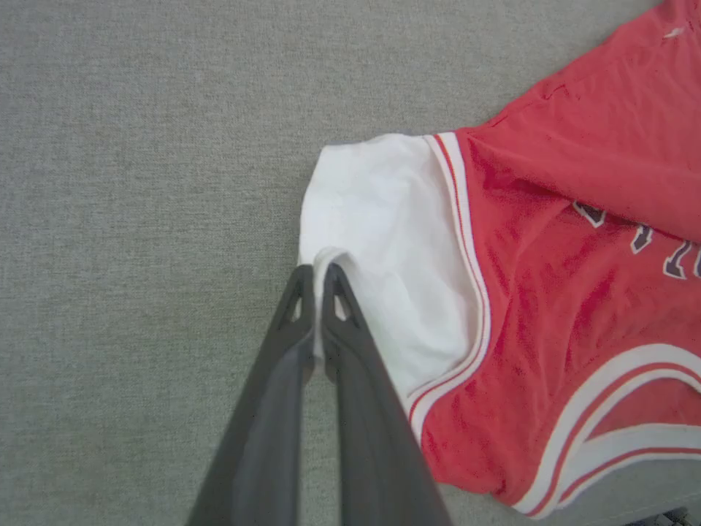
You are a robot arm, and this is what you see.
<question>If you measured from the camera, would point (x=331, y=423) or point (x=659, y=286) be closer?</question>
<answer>point (x=331, y=423)</answer>
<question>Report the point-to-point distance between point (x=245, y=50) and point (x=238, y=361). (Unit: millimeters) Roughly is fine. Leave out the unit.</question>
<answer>155</answer>
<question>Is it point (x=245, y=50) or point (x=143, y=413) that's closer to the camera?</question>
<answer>point (x=143, y=413)</answer>
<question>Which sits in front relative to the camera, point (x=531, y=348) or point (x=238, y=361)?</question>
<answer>point (x=238, y=361)</answer>
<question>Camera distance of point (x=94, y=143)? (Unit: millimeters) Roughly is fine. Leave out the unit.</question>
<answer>147</answer>
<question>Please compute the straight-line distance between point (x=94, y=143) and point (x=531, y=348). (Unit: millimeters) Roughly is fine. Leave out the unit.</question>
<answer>227</answer>
